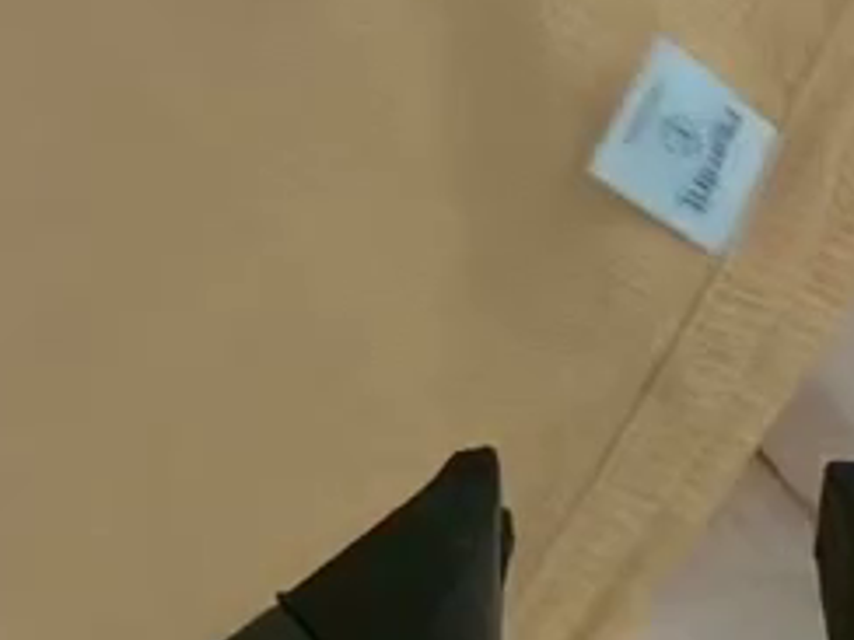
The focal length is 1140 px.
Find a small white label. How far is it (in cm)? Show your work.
Position in the image: (680, 141)
Edge pixels: (621, 106), (756, 187)
Span in the image = sqrt((756 - 621)^2 + (187 - 106)^2) = 157 px
Real span: about 2.9 cm
Depth = focal length * real span / span in the image = 1140 * 2.9 / 157 = 21.1 cm
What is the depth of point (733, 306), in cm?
21.1
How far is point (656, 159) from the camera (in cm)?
21.0
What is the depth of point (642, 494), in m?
0.21
